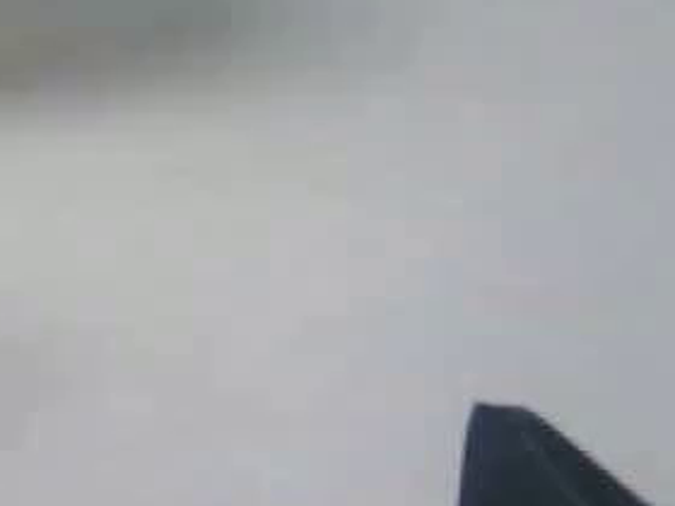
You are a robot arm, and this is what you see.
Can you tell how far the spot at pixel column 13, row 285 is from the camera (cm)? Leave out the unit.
38.2
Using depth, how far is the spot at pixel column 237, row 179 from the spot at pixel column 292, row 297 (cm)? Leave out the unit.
6.5
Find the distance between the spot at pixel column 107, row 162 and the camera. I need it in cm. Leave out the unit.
43.5
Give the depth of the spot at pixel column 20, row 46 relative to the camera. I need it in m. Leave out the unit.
0.497
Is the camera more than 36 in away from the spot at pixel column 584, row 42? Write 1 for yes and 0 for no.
0
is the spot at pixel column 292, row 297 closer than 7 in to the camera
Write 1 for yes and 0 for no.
0
